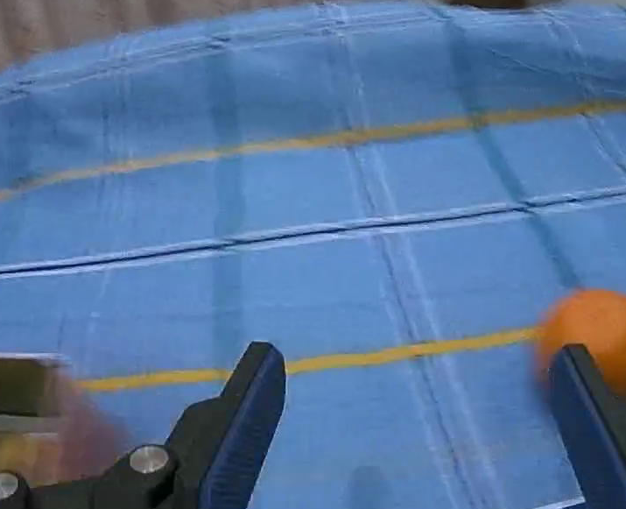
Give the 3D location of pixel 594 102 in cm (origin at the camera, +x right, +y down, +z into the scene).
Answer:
(18.4, -10.0, 31.0)

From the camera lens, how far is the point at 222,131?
331 mm

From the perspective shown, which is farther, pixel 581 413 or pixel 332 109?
pixel 332 109

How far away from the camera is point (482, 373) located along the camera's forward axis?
7.77 inches

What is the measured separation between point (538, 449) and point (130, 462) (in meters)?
0.145

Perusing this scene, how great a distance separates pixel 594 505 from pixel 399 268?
0.558 ft

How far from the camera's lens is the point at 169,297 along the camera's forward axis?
249 millimetres

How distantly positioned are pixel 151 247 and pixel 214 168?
0.068 meters

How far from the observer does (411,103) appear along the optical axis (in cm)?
32.1

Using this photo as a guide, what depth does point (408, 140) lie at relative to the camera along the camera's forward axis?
1.034 feet

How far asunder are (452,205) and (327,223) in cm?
6.5

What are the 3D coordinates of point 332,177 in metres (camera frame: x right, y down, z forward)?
(0.011, -0.043, 0.300)

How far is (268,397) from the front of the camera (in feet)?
0.363

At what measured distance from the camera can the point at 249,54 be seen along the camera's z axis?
0.330 metres

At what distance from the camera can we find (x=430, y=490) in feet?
0.546

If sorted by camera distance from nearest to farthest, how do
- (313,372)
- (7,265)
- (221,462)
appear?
(221,462), (313,372), (7,265)

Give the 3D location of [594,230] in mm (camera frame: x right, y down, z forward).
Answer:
(141, -11, 244)

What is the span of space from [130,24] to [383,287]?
3.970 ft

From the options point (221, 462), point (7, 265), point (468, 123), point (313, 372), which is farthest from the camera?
point (468, 123)

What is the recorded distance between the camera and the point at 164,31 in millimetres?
353

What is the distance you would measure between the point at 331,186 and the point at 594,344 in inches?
6.71

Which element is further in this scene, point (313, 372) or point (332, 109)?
point (332, 109)

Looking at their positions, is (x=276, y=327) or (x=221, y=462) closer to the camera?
(x=221, y=462)
